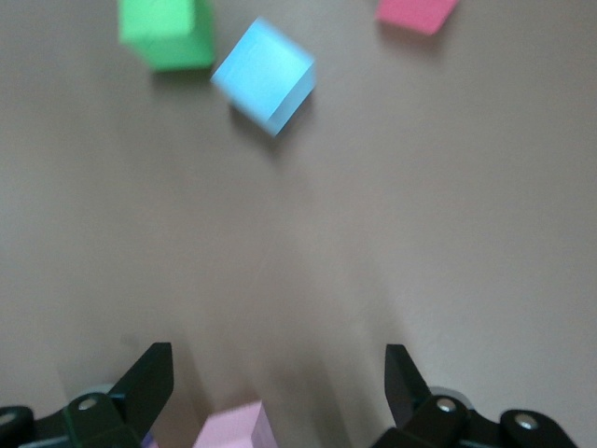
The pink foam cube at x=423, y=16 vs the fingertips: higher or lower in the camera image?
higher
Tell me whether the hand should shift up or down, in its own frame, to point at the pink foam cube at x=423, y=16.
up
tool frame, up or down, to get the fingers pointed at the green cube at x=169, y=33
up
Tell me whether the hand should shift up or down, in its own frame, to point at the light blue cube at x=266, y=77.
up
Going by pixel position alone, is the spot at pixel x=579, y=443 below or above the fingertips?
below
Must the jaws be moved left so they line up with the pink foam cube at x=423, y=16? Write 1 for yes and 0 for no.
0
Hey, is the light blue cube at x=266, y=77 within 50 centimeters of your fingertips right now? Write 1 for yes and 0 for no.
1
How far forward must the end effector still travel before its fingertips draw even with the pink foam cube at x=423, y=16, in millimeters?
approx. 182 millimeters
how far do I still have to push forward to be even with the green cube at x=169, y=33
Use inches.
approx. 6.1 inches
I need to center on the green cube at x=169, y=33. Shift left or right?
left
